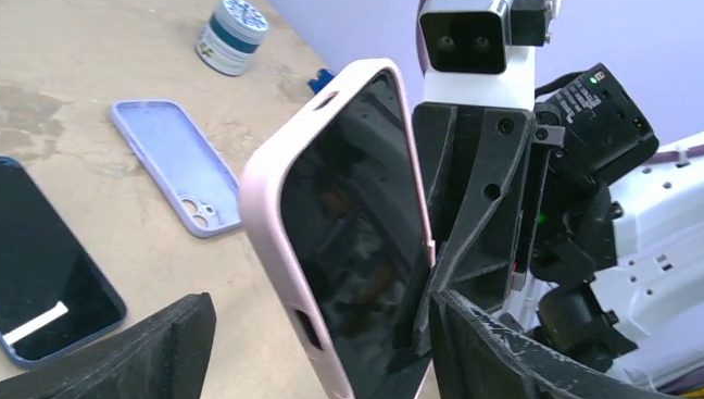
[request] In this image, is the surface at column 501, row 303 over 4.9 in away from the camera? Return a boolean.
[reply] true
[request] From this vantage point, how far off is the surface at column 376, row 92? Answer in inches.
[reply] about 5.4 in
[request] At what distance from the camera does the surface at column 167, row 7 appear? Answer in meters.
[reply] about 0.595 m
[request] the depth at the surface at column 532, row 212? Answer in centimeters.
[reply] about 24.6 cm
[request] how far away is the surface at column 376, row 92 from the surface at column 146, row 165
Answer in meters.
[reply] about 0.318 m
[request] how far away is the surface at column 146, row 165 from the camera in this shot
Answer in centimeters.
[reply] about 39.8 cm
